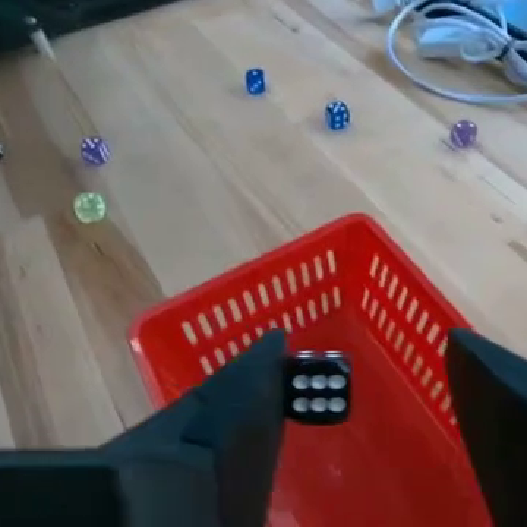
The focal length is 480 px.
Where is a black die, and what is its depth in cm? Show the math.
Location: (316, 375)
Edge pixels: (317, 353), (317, 423)
Apparent size = 423 − 353 = 70 px
Actual size ≈ 1.4 cm
Depth = focal length × actual size ÷ apparent size = 480 × 1.4 ÷ 70 = 9.6 cm
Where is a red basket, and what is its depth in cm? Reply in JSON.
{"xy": [375, 470], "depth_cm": 19.9}
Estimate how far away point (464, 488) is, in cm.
19.4
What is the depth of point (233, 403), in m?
0.07
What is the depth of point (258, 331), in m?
0.22
